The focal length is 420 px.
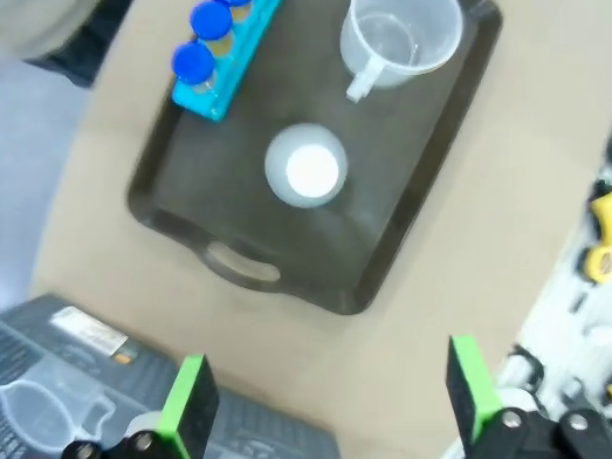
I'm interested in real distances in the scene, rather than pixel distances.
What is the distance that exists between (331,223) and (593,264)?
468 millimetres

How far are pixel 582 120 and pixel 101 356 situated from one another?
63.4 cm

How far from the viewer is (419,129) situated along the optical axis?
444 millimetres

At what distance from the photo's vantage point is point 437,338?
1.617 feet

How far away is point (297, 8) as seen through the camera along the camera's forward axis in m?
0.414

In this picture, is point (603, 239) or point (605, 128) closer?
point (605, 128)

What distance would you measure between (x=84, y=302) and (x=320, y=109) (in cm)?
36.0

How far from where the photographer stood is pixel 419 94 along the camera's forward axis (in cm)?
43.7

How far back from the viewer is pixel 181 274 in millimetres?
467

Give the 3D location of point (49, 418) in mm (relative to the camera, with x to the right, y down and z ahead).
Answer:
(-297, 219, 396)

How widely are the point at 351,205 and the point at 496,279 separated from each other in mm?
205

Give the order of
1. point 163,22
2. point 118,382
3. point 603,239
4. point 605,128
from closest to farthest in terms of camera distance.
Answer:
point 118,382, point 163,22, point 605,128, point 603,239

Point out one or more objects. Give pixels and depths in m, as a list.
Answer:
- flask (310, 166): 0.306 m

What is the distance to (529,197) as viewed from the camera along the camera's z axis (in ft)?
1.529

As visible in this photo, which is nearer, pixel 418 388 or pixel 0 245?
pixel 418 388

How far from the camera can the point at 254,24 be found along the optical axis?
386 mm

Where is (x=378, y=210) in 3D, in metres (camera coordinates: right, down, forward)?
(0.079, -0.021, 0.459)

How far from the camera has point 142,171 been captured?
1.374ft
